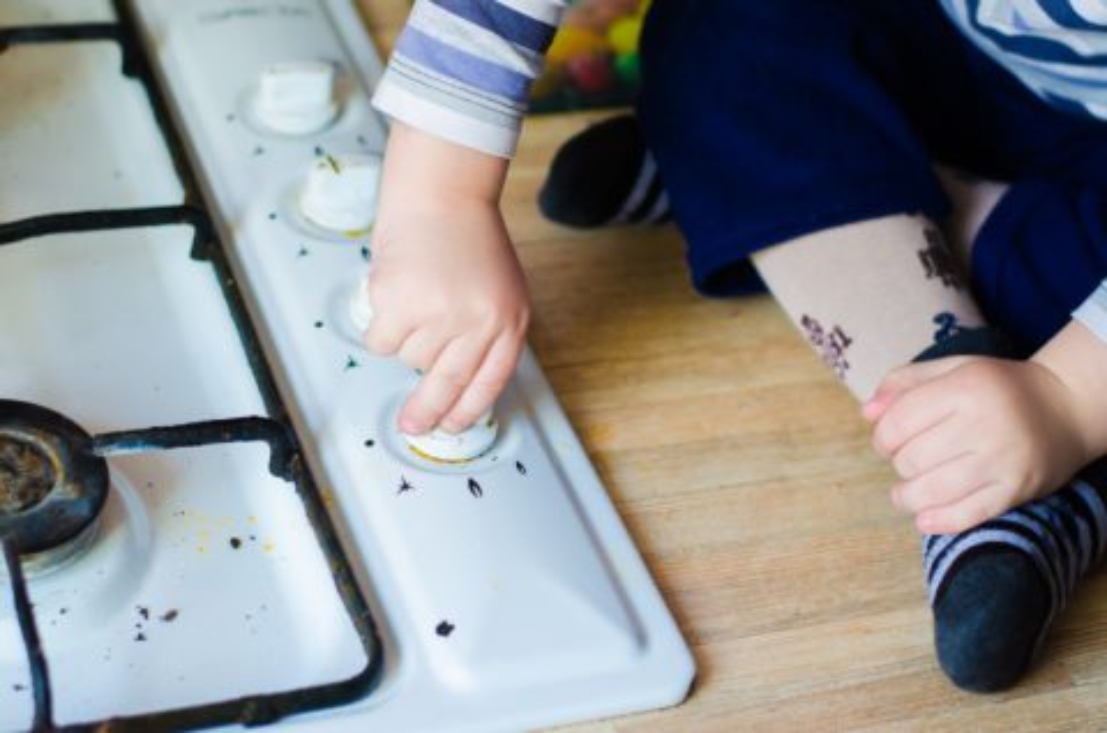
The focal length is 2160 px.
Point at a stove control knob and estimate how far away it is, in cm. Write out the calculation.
Pixel: (457, 441)
Opposite edges: (413, 450), (499, 429)
Apparent span = √((499 − 413)² + (450 − 429)²) = 89 px
Actual span ≈ 3.8 cm
Distance = focal length × actual span / apparent span = 2160 × 3.8 / 89 = 92.2 cm
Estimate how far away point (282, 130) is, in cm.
108.4
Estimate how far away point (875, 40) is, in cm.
113.9
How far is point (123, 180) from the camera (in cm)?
104.4
